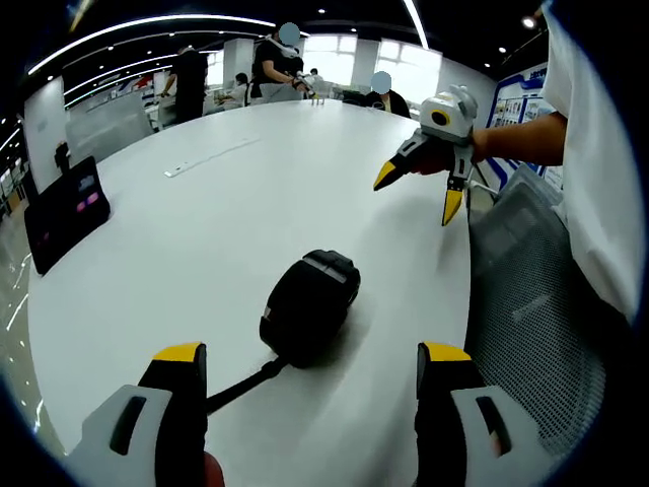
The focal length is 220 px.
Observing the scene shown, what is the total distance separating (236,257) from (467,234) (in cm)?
40.1

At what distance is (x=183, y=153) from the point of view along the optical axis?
1.601 feet

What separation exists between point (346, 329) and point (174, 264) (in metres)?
0.22

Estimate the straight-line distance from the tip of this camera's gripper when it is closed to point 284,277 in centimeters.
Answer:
5.0

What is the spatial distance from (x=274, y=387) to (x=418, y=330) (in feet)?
0.53

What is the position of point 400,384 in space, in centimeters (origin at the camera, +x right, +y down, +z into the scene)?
(7.8, 13.3, 16.6)

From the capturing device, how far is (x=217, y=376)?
153 millimetres

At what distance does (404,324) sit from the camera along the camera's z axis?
212 millimetres

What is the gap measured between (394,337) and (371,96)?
2.02m

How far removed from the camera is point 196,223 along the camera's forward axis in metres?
0.29

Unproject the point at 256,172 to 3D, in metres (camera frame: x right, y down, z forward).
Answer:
(-0.131, -0.152, 0.412)

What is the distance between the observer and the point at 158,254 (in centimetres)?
23.9

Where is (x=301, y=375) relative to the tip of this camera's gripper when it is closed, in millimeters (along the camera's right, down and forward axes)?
(-19, 55, 49)

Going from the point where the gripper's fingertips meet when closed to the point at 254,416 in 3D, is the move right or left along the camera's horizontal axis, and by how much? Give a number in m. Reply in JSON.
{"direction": "left", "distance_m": 0.058}

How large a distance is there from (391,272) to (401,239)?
0.07m

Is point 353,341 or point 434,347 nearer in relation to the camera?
point 434,347

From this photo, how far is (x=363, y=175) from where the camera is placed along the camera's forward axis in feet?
1.50

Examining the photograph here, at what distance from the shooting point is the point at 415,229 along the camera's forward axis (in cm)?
33.1

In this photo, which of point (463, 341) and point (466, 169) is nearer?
point (463, 341)

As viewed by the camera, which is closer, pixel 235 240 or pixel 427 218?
pixel 235 240

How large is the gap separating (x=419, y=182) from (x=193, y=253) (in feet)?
1.67

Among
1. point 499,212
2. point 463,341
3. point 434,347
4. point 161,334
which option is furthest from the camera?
point 499,212

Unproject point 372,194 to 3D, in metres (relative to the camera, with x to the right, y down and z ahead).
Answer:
(0.102, -0.101, 0.396)

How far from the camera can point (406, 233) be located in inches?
12.59

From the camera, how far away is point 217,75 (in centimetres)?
401.4

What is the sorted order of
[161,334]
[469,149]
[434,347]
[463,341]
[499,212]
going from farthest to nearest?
[499,212], [469,149], [463,341], [161,334], [434,347]

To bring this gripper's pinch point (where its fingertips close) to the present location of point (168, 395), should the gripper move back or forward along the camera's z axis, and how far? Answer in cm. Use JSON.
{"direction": "back", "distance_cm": 6.2}
